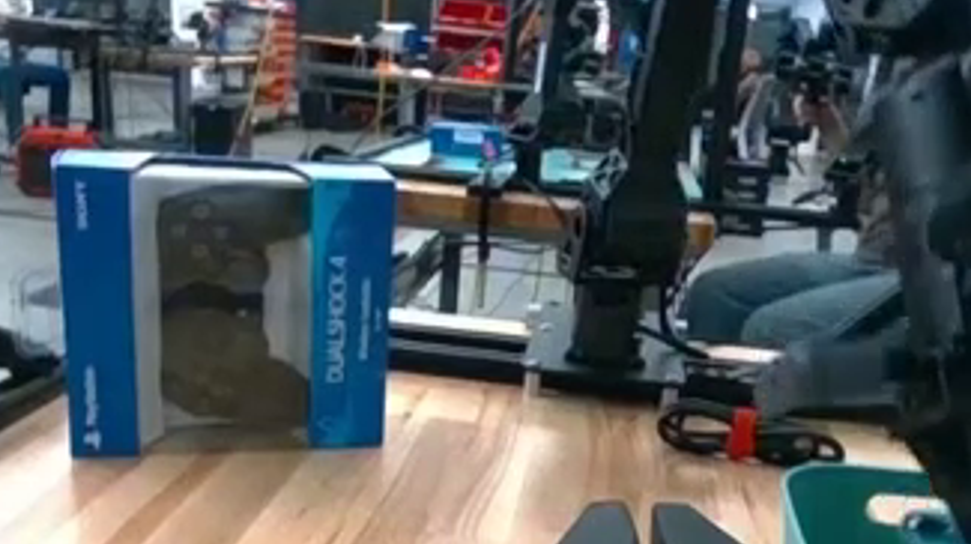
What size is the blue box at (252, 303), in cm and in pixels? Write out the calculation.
Actual size ≈ 17.5 cm
Edge pixels: (64, 303), (389, 303)
Apparent size = 389 − 64 = 325 px
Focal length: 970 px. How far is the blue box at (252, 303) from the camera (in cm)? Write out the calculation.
Depth = focal length × actual size / apparent size = 970 × 17.5 / 325 = 52.2 cm
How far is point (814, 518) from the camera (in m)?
0.45
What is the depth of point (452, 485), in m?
0.56
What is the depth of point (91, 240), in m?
0.51
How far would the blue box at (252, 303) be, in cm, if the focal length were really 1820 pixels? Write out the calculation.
Depth = focal length × actual size / apparent size = 1820 × 17.5 / 325 = 98.0 cm
